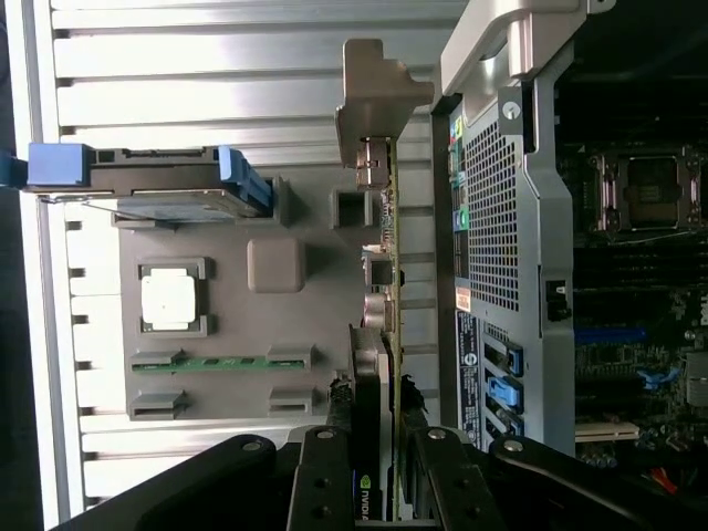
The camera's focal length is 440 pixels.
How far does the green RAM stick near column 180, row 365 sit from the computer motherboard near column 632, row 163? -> About 404mm.
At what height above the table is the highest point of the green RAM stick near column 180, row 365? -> About 36mm.
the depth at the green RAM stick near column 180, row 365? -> About 345mm.
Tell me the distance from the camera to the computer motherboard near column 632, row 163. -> About 357mm.
